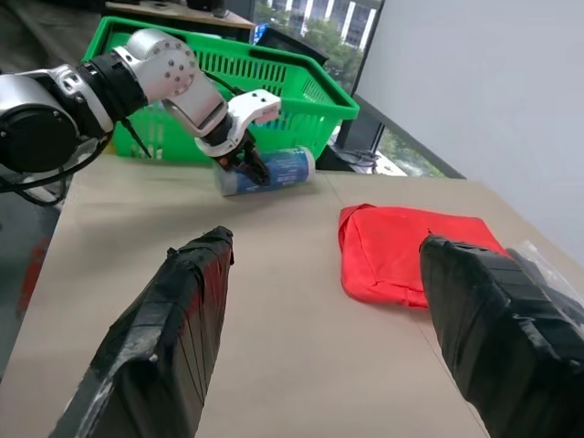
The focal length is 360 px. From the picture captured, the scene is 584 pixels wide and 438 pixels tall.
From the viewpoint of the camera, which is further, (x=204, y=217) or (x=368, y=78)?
(x=368, y=78)

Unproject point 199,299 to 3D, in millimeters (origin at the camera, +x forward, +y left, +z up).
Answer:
(68, 17, -15)

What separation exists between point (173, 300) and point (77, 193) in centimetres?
45.7

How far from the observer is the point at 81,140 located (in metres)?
0.32

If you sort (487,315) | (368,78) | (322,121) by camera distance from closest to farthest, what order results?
(487,315) < (322,121) < (368,78)

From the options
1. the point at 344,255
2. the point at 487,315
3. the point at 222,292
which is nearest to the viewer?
the point at 487,315

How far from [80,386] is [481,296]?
0.07 metres

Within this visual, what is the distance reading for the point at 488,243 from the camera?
0.50m

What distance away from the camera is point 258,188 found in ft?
1.73

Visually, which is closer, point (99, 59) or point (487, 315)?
point (487, 315)

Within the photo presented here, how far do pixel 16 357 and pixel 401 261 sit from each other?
1.258 ft

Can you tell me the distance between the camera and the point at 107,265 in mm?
373

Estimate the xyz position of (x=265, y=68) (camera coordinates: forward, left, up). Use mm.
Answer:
(728, 44, 303)

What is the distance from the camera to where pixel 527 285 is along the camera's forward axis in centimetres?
6.5

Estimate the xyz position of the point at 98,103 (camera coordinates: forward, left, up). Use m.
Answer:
(0.318, 0.169, 0.102)

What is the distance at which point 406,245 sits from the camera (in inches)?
17.73

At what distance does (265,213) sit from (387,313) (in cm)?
20.5

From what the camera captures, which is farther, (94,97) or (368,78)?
(368,78)

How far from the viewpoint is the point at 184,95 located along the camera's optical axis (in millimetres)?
376

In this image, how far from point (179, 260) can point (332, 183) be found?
54.4 centimetres

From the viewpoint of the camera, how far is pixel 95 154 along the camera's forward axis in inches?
13.80

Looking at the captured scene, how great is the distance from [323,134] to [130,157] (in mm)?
298

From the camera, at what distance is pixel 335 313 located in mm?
392
